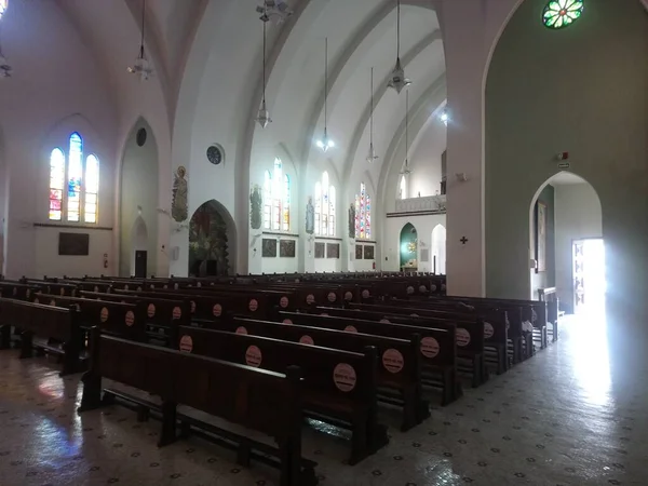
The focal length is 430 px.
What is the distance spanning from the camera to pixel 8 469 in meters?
3.04

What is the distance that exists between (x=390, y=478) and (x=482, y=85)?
10.3 m

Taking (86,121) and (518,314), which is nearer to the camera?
(518,314)

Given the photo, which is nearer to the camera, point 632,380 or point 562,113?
point 632,380

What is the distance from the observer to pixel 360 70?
21469 millimetres

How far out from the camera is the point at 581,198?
12.6 metres

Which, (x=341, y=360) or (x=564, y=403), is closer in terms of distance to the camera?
(x=341, y=360)

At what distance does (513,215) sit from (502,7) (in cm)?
512

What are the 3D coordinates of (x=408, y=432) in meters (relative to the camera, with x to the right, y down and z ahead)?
(0.75, 1.67, 3.79)

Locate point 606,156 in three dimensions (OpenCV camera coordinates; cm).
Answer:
(633, -195, 966)

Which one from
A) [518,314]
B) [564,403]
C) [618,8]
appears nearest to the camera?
[564,403]

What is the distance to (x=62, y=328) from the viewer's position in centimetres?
562

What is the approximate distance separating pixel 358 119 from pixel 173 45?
35.3 feet

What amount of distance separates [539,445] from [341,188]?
2152 cm

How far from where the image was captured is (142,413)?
13.0 ft

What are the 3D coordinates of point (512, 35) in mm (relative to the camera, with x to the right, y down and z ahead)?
(4755, -5246, 10875)

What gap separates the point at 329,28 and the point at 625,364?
16.9m

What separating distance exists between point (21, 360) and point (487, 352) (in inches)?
284

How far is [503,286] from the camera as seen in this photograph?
11102 mm

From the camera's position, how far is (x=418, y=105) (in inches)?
967

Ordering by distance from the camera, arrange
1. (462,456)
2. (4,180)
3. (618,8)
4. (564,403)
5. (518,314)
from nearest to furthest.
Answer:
1. (462,456)
2. (564,403)
3. (518,314)
4. (618,8)
5. (4,180)

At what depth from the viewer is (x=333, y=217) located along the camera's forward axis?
2427cm

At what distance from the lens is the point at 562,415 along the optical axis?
4.25 m
